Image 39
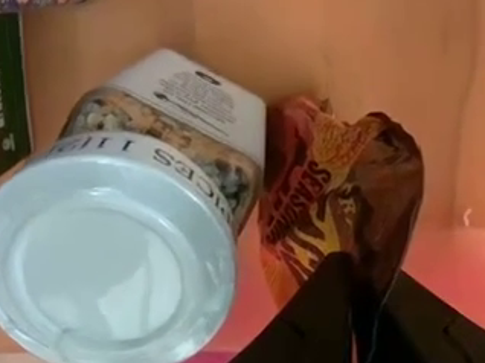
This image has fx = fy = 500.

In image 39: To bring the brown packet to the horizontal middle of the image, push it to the left.
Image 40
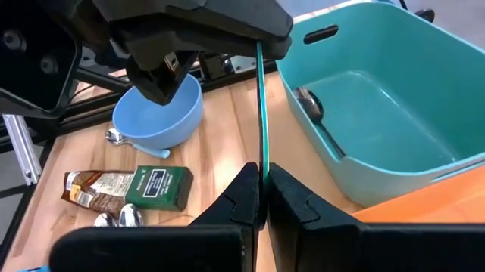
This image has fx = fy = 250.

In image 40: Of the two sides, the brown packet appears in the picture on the left.
